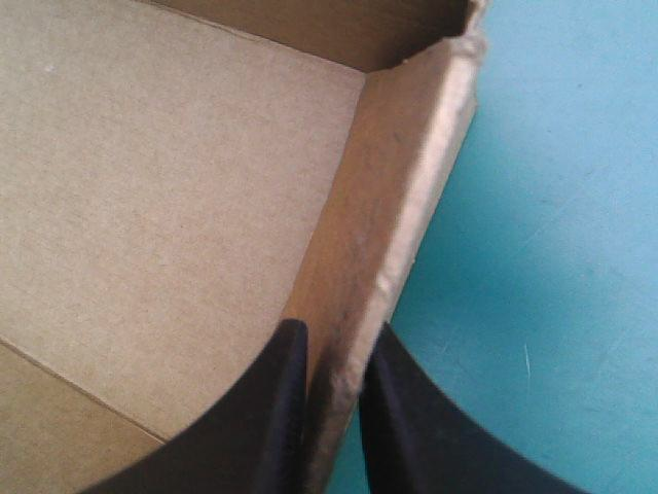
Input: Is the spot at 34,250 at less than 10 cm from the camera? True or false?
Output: False
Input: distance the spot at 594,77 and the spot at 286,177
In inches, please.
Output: 4.2 in
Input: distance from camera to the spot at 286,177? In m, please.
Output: 0.187 m
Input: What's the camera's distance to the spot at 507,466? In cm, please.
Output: 6.6 cm
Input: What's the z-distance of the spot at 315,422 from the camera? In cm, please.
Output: 10.3 cm
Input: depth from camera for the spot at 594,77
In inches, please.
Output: 6.5 in
